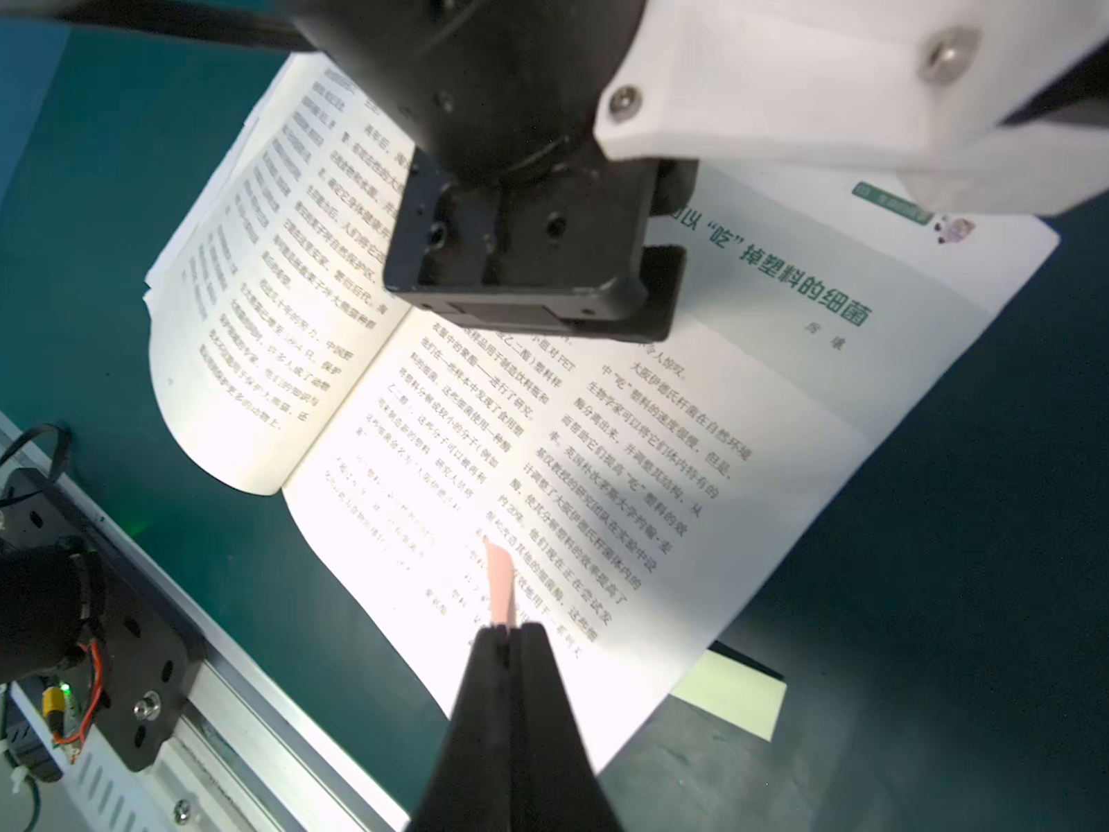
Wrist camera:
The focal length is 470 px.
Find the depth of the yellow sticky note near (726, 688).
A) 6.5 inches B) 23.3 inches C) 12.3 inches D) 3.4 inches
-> A) 6.5 inches
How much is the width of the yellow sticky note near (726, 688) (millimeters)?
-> 20 millimeters.
